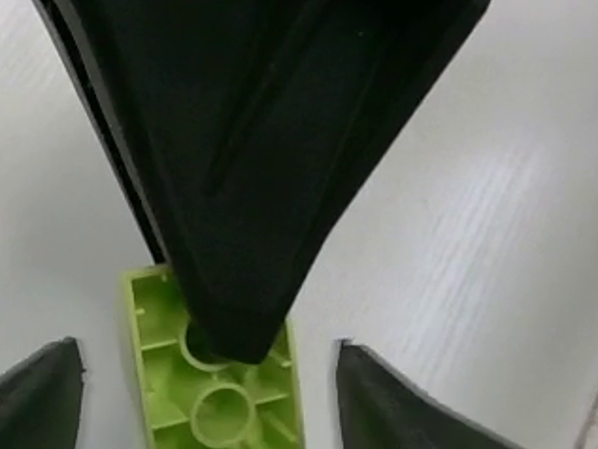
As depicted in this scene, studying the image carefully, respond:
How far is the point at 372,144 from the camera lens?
0.412 ft

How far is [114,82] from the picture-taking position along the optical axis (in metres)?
0.11

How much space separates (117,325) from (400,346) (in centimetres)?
13.7

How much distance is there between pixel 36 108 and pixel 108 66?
25.7cm

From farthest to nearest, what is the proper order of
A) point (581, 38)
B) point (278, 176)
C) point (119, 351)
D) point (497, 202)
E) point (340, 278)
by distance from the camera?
point (581, 38) → point (497, 202) → point (340, 278) → point (119, 351) → point (278, 176)

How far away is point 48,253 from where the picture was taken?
33.1 cm

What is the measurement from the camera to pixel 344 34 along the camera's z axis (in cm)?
12.2

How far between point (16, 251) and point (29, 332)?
0.04 m

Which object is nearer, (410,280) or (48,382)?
(48,382)

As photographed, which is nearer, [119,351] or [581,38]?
[119,351]

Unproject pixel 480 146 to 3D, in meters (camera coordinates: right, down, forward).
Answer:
(0.093, -0.040, 0.393)

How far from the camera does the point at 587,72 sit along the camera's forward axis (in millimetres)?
416

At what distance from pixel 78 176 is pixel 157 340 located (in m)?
0.23

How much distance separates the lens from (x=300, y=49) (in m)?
0.12

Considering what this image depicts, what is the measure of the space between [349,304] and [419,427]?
262mm

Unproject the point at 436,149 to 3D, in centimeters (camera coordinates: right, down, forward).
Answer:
(6.9, -3.7, 38.7)

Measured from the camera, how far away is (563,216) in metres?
0.40

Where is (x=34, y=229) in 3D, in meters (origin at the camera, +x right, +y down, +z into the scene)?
(-0.122, 0.002, 0.332)

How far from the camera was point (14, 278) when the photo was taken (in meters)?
0.33

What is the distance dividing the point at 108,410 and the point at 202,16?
0.829ft

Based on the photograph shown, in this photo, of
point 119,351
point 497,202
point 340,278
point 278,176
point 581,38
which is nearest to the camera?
point 278,176

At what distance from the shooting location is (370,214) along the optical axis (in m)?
0.37
